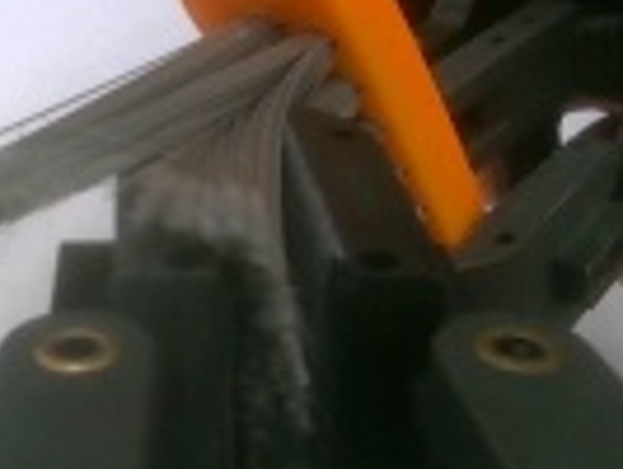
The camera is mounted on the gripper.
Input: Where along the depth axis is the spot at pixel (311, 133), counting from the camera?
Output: About 9.7 cm
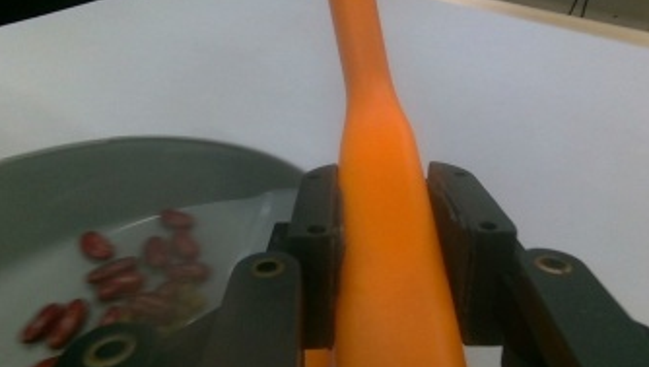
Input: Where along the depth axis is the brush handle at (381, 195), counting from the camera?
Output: About 9.7 cm
